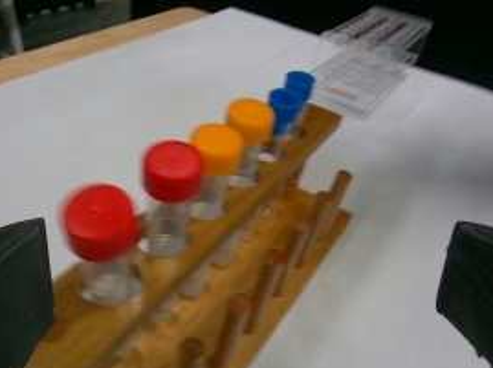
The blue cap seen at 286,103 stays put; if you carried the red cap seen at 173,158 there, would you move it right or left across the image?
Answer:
right
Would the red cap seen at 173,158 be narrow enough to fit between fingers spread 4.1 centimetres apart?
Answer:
yes
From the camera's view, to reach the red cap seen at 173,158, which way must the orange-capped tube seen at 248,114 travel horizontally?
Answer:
left
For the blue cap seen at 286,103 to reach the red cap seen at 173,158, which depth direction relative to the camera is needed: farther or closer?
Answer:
closer
